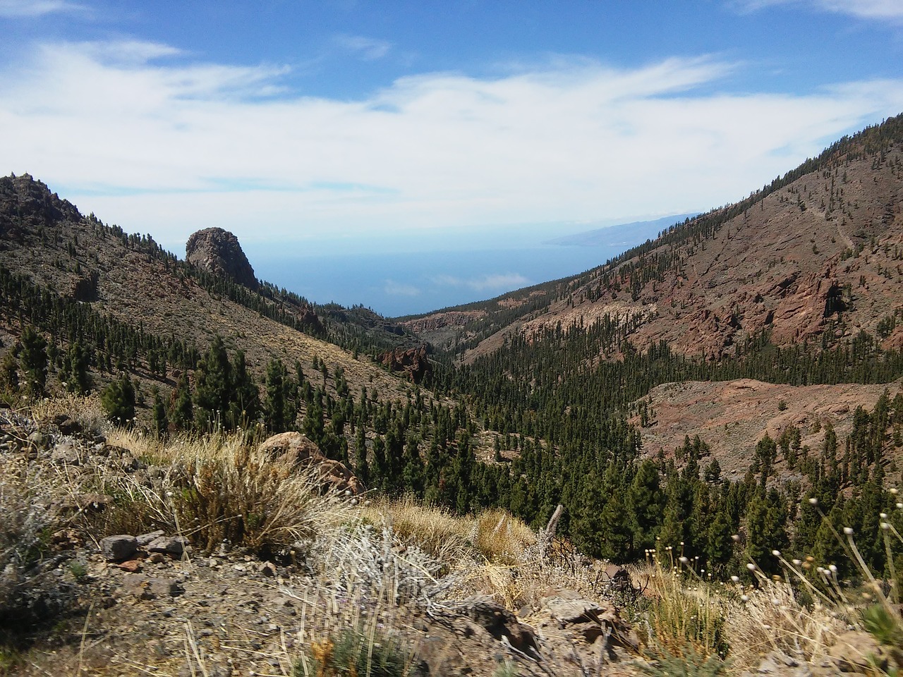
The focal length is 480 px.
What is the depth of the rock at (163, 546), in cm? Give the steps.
Endpoints: (148, 542), (184, 550)
True span ≈ 26.3 cm
Span in the image = √((184 − 148)² + (550 − 542)²) = 37 px
Distance = focal length × true span / span in the image = 480 × 26.3 / 37 = 341.2 cm
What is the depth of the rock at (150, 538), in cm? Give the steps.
Endpoints: (137, 542), (165, 532)
True span ≈ 21.5 cm
Span in the image = √((165 − 137)² + (542 − 532)²) = 30 px
Distance = focal length × true span / span in the image = 480 × 21.5 / 30 = 344.0 cm
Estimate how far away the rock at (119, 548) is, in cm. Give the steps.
Endpoints: (100, 545), (138, 546)
True span ≈ 26.0 cm
Span in the image = √((138 − 100)² + (546 − 545)²) = 38 px
Distance = focal length × true span / span in the image = 480 × 26.0 / 38 = 328.4 cm
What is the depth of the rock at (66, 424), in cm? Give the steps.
Endpoints: (54, 416), (81, 431)
True span ≈ 38.5 cm
Span in the image = √((81 − 54)² + (431 − 416)²) = 31 px
Distance = focal length × true span / span in the image = 480 × 38.5 / 31 = 596.1 cm
